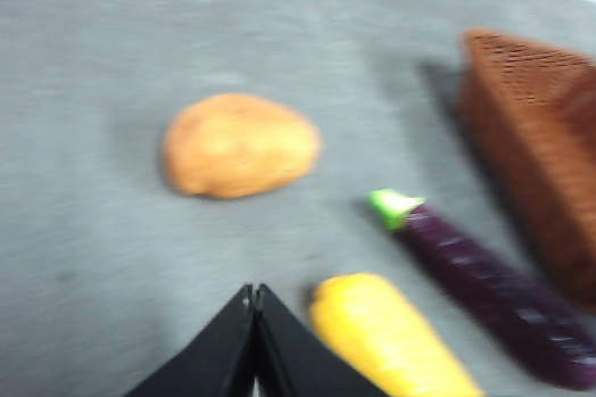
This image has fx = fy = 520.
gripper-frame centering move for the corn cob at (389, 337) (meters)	0.068 to the right; 0.085 down
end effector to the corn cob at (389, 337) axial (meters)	0.104
